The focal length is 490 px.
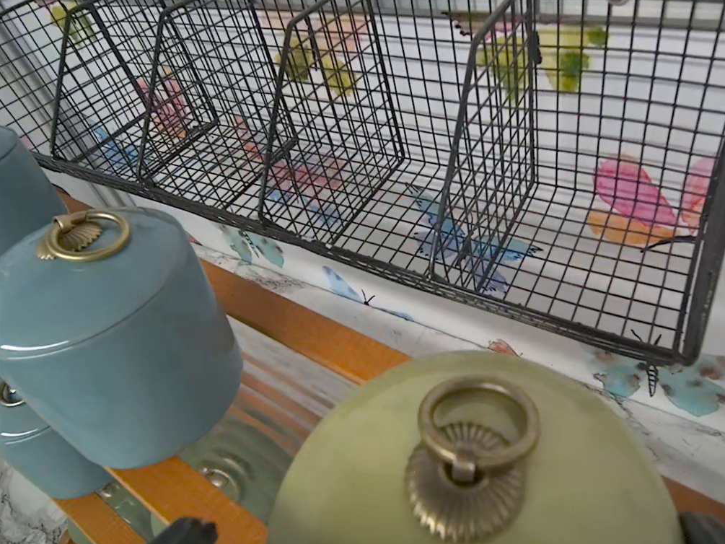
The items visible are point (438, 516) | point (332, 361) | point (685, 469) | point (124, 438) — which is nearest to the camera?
point (438, 516)

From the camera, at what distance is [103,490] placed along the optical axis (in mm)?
377

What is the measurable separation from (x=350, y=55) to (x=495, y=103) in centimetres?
12.4

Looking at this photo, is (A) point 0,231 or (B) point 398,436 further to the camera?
(A) point 0,231

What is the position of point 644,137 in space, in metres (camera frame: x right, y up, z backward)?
(0.182, 0.081, -0.289)

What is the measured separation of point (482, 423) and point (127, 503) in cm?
35.4

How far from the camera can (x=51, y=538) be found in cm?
54.4

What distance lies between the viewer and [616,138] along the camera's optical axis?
297 millimetres

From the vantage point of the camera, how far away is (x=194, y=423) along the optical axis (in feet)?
0.694

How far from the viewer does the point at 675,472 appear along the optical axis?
1.372ft

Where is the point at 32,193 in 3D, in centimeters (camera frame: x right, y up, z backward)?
(-18.7, 4.2, -30.9)

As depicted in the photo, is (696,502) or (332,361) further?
(332,361)

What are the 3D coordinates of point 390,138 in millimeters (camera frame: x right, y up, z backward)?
(28, 109, -425)

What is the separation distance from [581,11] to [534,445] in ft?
0.835

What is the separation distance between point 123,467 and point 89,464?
0.171m

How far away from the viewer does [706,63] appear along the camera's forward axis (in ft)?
0.802

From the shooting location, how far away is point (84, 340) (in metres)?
0.172

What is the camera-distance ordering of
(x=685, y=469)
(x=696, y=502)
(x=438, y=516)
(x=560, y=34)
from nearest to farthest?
(x=438, y=516)
(x=696, y=502)
(x=560, y=34)
(x=685, y=469)

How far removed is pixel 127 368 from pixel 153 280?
3.0 centimetres

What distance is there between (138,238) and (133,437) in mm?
73

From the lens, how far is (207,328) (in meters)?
0.206

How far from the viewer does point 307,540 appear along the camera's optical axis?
0.289 ft
